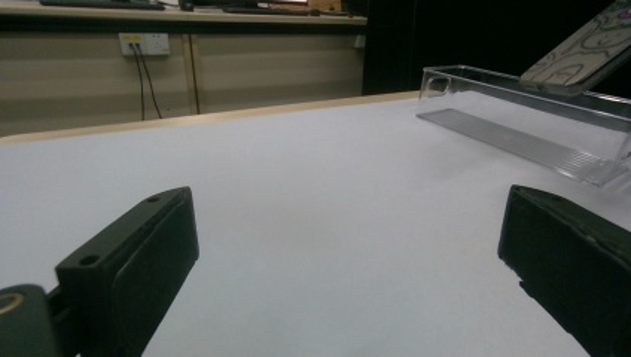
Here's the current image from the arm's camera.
Judging by depth only, is the spot at pixel [372, 43] nearer to the viewer than the spot at pixel [299, 168]?
[A] No
[B] Yes

A

Judging by depth only, is the spot at pixel [118, 84] nearer to the viewer than the spot at pixel [142, 311]?
[A] No
[B] Yes

A

Judging by depth only, is the spot at pixel [603, 148] nearer to the viewer than the spot at pixel [350, 235]?
[A] Yes
[B] No

B

